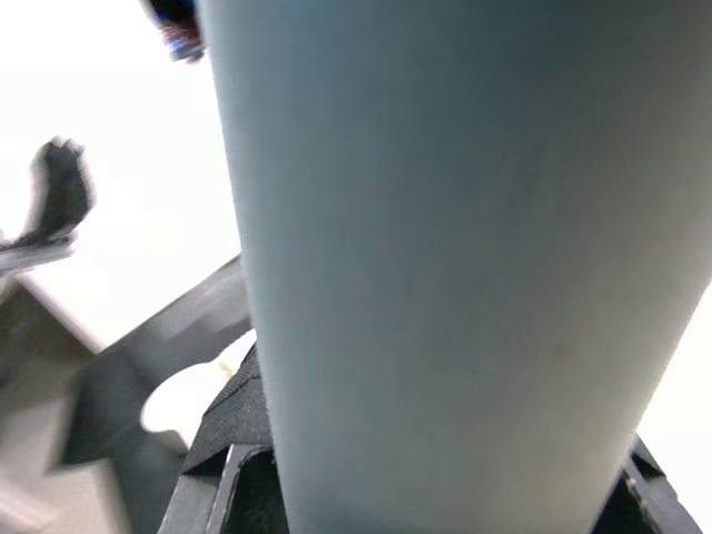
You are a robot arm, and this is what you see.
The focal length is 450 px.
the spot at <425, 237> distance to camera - 6 cm
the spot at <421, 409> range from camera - 6 cm
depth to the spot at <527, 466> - 6 cm
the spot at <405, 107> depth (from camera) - 6 cm
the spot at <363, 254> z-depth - 6 cm
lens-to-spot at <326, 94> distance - 6 cm
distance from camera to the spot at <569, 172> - 5 cm
